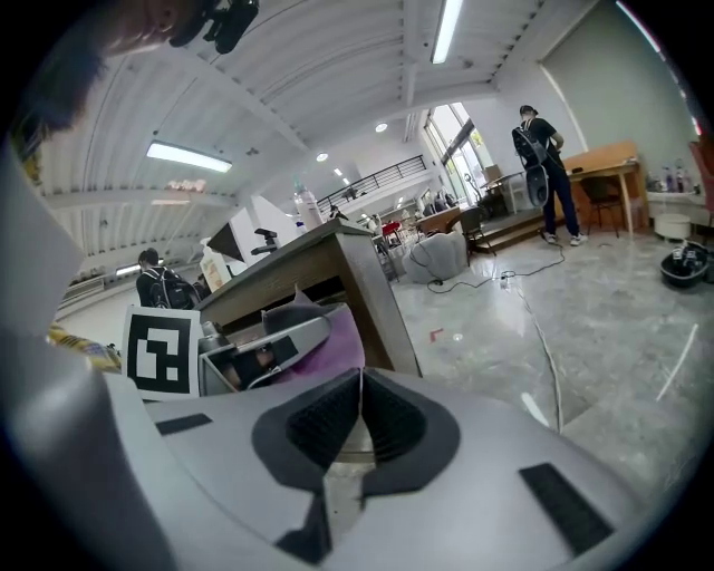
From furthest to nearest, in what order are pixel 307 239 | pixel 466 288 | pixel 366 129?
1. pixel 366 129
2. pixel 466 288
3. pixel 307 239

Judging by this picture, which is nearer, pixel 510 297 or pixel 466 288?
pixel 510 297

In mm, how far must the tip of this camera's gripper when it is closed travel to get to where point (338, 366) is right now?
93

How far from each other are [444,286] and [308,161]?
309.1 cm

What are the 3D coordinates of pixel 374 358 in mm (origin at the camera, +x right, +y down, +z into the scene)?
(22, 115, 253)

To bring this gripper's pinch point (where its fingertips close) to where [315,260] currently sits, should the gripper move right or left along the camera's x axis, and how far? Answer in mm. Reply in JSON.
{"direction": "left", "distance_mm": 54}

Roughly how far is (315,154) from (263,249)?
298.0cm

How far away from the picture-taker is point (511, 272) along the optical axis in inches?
52.90

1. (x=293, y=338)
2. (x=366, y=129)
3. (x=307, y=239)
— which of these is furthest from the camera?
(x=366, y=129)

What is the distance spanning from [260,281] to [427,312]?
1426 mm

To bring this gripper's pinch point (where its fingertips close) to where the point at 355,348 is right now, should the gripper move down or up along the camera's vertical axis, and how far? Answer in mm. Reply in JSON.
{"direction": "down", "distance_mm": 28}

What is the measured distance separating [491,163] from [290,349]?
204.98 inches

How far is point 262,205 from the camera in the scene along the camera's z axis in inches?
128.69

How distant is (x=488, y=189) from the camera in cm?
307.5

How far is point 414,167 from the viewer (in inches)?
146.90

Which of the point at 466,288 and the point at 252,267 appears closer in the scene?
the point at 252,267

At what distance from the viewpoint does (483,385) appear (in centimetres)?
60.4

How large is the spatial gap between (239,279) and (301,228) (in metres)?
0.414

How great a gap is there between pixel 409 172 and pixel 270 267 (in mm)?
4794

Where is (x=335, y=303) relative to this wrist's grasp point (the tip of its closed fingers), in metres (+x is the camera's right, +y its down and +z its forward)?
(-0.027, -0.028, 0.122)

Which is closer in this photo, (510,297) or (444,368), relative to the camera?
(444,368)

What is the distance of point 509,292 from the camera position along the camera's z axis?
1105mm

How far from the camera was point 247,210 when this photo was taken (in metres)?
2.976

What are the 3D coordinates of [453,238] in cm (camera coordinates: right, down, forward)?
(109.8, -55.9, 180.9)

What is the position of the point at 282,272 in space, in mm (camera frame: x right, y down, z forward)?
(-114, -19, 237)

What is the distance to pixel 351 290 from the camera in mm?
226

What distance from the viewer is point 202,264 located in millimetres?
601
